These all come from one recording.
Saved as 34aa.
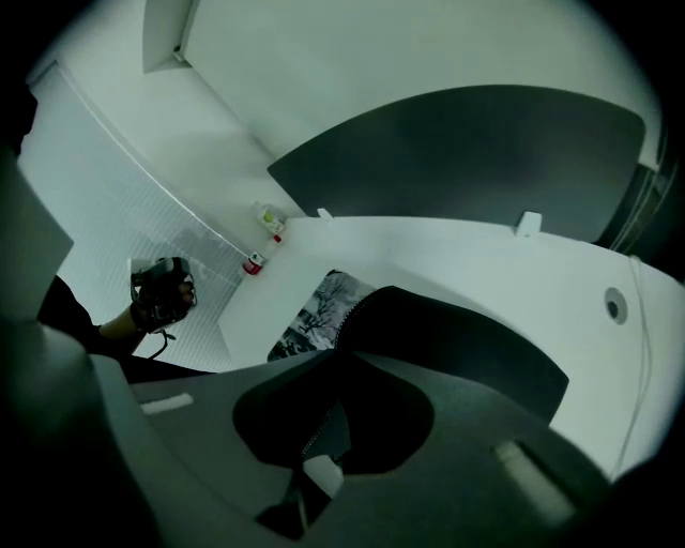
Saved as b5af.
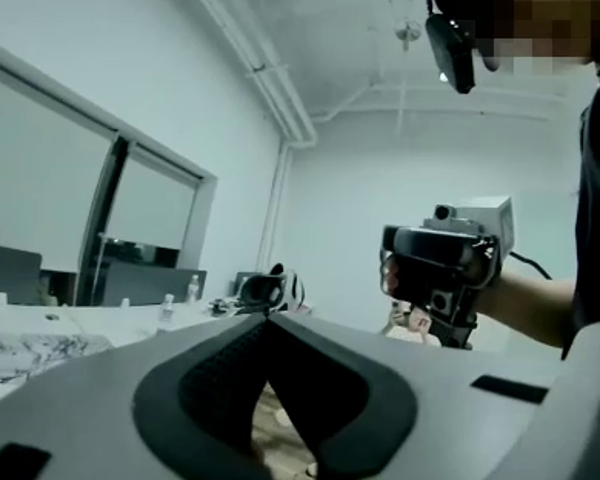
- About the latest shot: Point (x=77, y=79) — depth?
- Approx. 49.9 centimetres
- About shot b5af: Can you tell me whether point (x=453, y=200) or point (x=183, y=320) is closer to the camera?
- Point (x=183, y=320)
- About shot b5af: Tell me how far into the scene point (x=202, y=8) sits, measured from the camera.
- Approx. 91.3 centimetres
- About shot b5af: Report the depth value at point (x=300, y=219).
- Approx. 252.0 centimetres
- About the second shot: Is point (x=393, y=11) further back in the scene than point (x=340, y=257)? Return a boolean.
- False
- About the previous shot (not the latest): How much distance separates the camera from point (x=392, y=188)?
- Approx. 31.6 centimetres
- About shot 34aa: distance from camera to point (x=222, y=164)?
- Approx. 47.4 centimetres
